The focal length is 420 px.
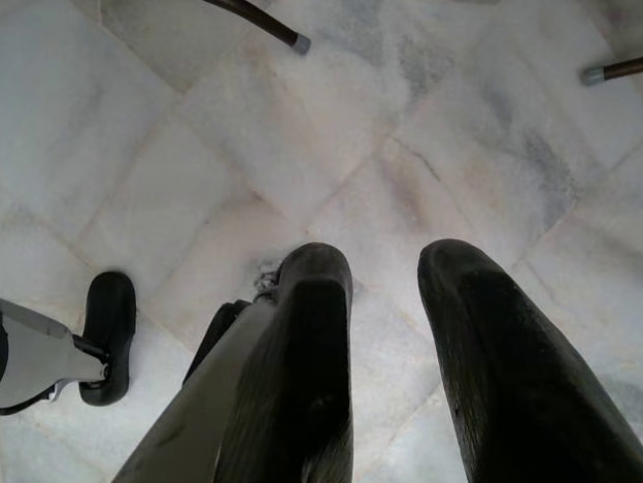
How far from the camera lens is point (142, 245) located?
62.9cm

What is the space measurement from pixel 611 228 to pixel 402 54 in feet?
1.40

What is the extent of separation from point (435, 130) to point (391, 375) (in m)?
0.38

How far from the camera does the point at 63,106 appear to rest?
2.051 feet

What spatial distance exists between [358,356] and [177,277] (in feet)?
0.99

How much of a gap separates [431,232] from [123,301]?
46.8 cm

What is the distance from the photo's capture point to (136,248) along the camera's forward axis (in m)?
0.63

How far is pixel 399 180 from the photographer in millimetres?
633

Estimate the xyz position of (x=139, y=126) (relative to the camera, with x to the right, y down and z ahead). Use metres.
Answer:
(-0.276, -0.174, 0.625)

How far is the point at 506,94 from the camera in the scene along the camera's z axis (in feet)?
2.08

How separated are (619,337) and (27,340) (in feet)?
2.60

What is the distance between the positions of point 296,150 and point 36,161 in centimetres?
39.5

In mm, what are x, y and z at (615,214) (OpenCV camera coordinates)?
(462, -43, 646)

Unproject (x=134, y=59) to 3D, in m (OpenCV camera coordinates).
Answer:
(-0.284, -0.276, 0.624)

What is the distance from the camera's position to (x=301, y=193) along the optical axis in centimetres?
63.0

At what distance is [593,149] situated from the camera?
64.2 cm

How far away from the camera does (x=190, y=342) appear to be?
24.84 inches

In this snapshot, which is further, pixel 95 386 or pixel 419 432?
pixel 419 432

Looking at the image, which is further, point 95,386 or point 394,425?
point 394,425

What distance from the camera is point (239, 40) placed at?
2.046 feet
